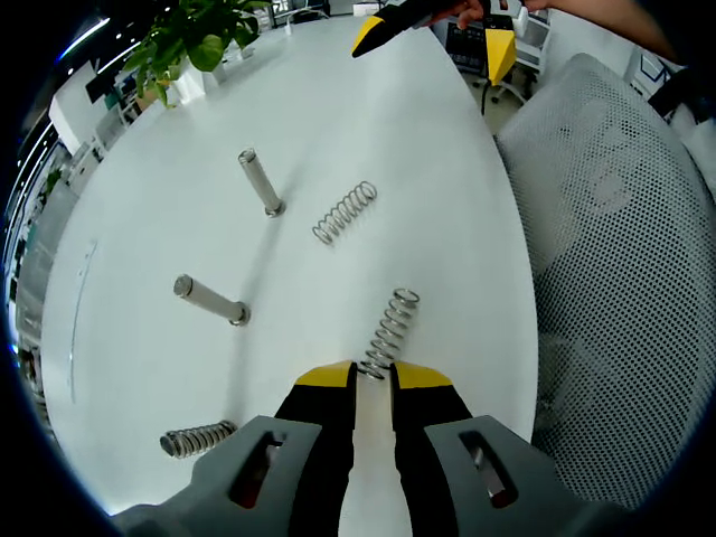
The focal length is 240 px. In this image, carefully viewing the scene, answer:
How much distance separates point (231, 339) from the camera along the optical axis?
131 mm

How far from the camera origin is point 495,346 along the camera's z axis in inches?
4.87

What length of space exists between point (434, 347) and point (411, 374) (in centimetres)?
3.5

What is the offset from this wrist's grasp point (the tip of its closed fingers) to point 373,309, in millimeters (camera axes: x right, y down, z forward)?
(-1, -31, 22)

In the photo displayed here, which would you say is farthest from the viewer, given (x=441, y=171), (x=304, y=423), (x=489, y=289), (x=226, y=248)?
(x=441, y=171)

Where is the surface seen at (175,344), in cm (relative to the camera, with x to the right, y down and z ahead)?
(-14.7, 6.2, 12.8)

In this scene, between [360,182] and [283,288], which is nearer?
[283,288]

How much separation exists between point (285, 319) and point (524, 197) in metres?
0.23

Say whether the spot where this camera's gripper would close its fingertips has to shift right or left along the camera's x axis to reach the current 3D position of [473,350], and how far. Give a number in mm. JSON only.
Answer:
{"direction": "right", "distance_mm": 59}

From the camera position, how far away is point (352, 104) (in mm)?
238

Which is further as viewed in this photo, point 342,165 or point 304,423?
point 342,165

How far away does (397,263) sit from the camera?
5.87 inches

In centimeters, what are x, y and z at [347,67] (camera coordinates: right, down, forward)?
(-3.6, -33.9, 30.7)

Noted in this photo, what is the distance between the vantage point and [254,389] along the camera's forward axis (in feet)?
0.39

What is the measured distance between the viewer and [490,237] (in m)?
0.15

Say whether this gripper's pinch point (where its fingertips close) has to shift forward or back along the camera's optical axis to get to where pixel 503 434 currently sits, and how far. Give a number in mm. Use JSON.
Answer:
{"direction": "back", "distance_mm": 68}

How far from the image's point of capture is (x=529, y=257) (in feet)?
0.57

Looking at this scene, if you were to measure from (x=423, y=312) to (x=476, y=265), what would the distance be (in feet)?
0.16

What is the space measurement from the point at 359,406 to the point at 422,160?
0.629ft

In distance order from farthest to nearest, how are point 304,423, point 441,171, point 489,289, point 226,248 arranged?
point 441,171, point 226,248, point 489,289, point 304,423

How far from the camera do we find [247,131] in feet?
0.75

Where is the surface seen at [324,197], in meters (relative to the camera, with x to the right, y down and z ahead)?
(-0.033, -0.050, 0.174)

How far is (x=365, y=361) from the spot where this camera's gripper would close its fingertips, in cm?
0.9

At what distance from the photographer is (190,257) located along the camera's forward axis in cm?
15.8

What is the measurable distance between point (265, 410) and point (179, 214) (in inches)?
7.90

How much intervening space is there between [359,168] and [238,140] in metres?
0.16
